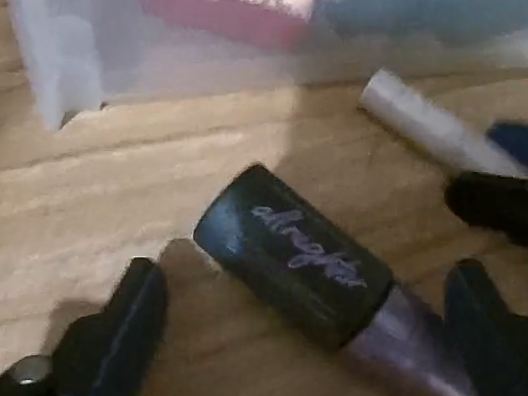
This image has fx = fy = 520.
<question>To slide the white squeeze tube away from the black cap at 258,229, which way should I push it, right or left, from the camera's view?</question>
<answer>right</answer>
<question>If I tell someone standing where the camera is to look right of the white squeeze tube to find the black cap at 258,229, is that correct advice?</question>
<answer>no</answer>
